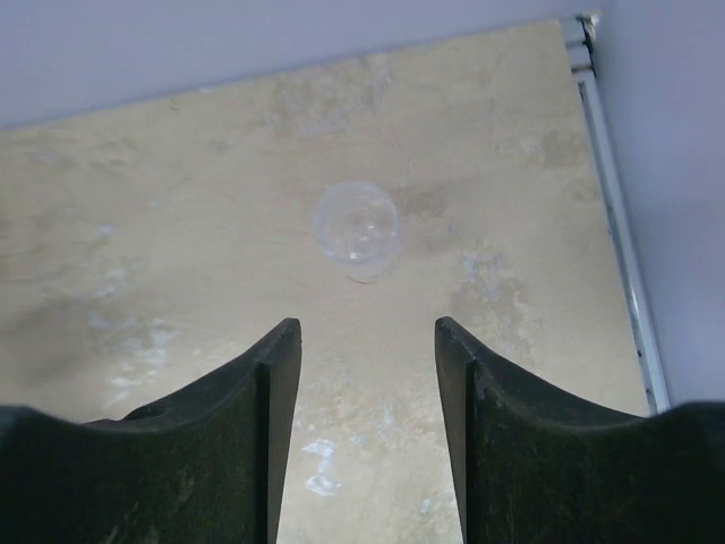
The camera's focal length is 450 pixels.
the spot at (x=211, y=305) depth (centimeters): 48.9
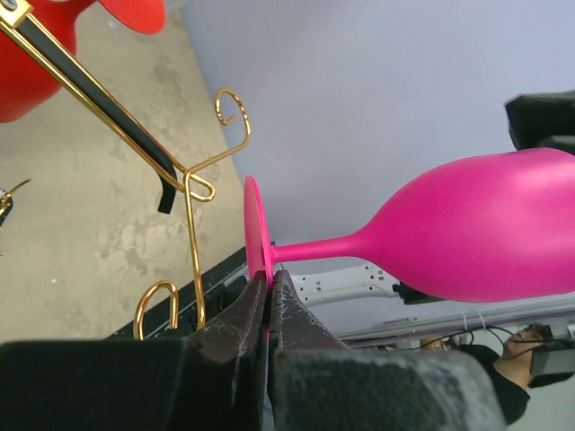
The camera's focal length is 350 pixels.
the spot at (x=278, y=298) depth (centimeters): 10.8
